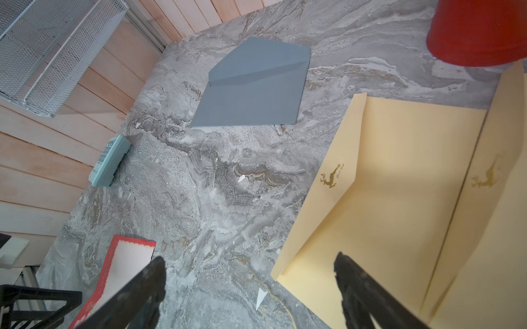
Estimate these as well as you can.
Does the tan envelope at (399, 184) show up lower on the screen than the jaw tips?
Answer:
No.
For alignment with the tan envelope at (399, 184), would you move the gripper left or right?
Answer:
Right.
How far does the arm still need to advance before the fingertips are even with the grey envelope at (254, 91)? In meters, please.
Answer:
Roughly 0.285 meters.
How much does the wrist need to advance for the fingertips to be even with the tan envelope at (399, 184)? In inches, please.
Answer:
Roughly 3.4 inches.
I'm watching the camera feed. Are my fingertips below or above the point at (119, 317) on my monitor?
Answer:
Above.
